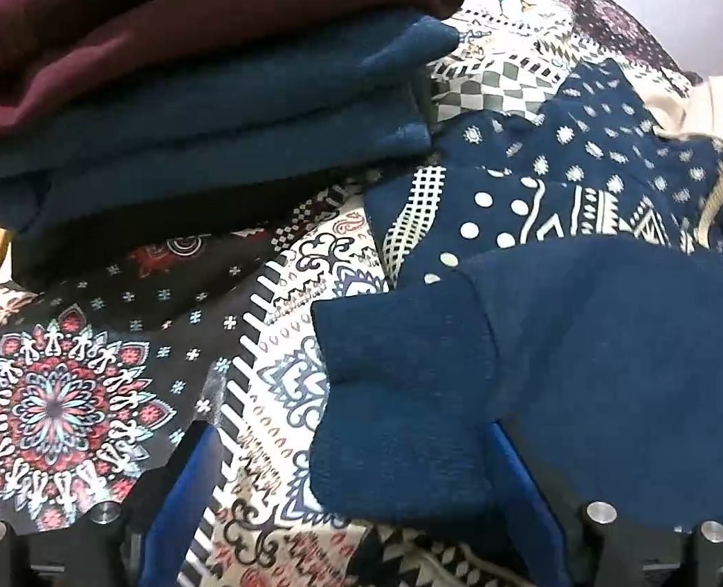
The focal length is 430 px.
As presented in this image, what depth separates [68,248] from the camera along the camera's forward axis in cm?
19.0

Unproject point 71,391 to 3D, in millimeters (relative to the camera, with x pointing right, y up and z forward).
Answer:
(-126, -41, 152)

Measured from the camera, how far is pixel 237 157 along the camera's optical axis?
0.170 metres

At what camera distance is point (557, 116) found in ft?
0.725

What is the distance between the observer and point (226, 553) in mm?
127

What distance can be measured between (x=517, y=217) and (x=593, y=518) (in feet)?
0.469

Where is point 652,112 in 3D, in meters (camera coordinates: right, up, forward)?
(0.227, 0.145, 0.256)

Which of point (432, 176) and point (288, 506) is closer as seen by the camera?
point (288, 506)

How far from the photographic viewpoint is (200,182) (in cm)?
17.4

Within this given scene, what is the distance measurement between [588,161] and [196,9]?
20.5cm

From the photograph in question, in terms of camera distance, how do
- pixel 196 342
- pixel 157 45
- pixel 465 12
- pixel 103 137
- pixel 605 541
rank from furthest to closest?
pixel 465 12 → pixel 196 342 → pixel 103 137 → pixel 157 45 → pixel 605 541

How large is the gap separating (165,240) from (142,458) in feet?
0.381

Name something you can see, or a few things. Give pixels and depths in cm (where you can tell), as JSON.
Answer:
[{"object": "patterned bedspread", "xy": [76, 397], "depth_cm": 15.1}, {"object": "navy patterned hoodie", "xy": [664, 301]}]

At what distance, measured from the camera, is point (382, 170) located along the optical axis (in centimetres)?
20.9

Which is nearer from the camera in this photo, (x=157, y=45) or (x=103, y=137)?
(x=157, y=45)

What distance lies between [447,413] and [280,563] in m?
0.076

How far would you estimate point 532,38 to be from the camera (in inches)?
12.16

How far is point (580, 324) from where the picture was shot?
130mm
